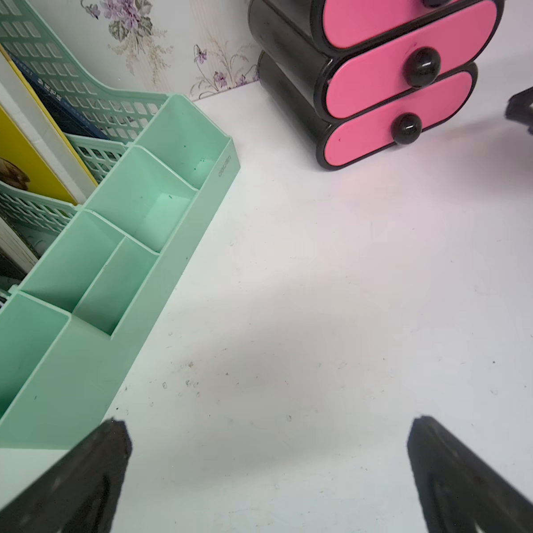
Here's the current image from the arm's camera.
How far from the tips of my gripper is the green organizer located at (30,391)?
(1) 0.121 meters (2) 0.183 meters

(2)

Starting from the current fingertip position, how should the arm move in the gripper frame to reach the drawer located at (350,139)?
(1) right by 0.087 meters; up by 0.054 meters; forward by 0.278 meters (2) left by 0.087 meters; down by 0.054 meters; forward by 0.278 meters (3) left by 0.087 meters; up by 0.054 meters; forward by 0.278 meters (4) right by 0.087 meters; down by 0.054 meters; forward by 0.278 meters

(1)

